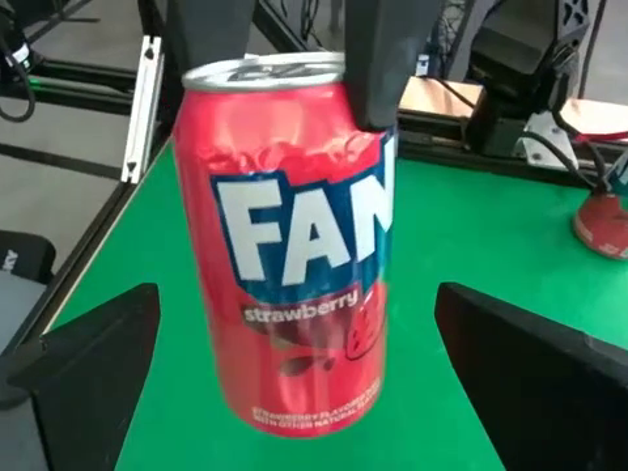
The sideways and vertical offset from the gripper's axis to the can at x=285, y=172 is 1 centimeter to the left and 3 centimeters up.
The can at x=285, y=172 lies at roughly 10 centimeters from the camera.
